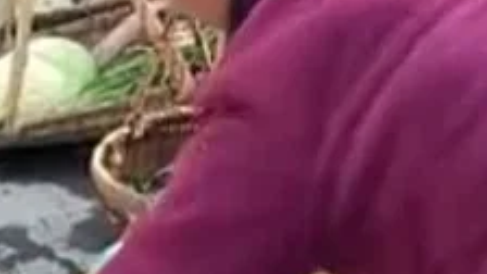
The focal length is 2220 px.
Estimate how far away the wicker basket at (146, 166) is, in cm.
431.2
